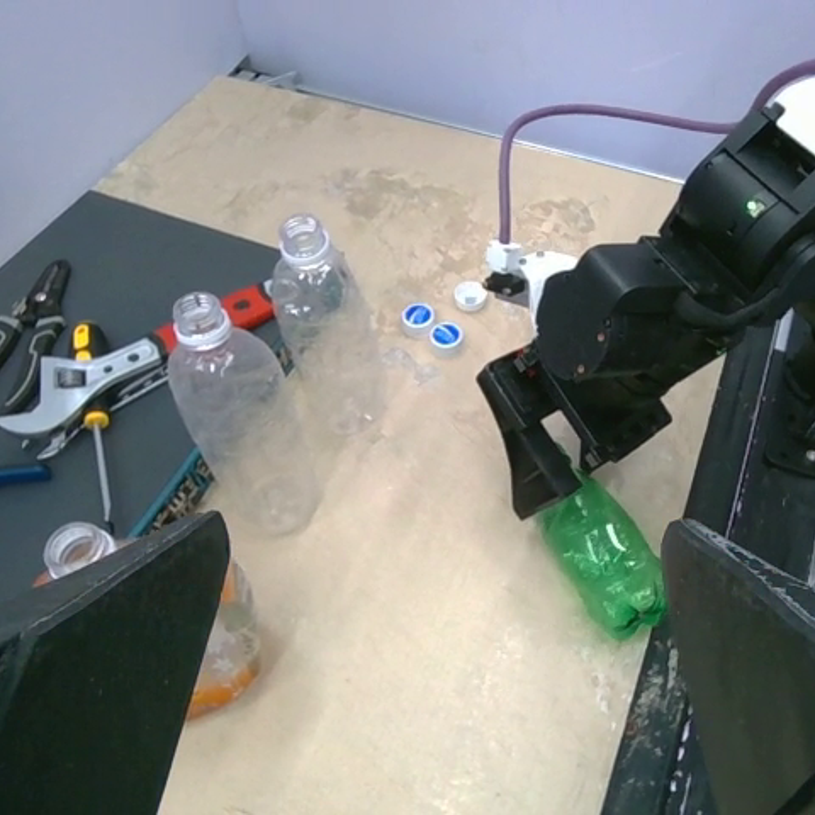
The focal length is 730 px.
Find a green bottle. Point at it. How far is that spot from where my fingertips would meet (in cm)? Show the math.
Where the fingertips would meet: at (441, 531), depth ~ 14.8 cm
Green bottle: at (591, 533), depth ~ 51.5 cm
Forward = object depth - fingertip depth = 51.5 - 14.8 = 36.7 cm
Right of the fingertips ~ 8.7 cm
Down from the fingertips ~ 6.2 cm
Straight-line distance = sqrt(forward**2 + right**2 + down**2) = sqrt(36.7**2 + 8.7**2 + 6.2**2) = 38.2 cm
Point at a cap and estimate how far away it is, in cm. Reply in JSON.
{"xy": [416, 321], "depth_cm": 68.5}
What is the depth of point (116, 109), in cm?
80.8
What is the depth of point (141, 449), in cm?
55.7
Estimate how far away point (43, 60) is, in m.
0.71
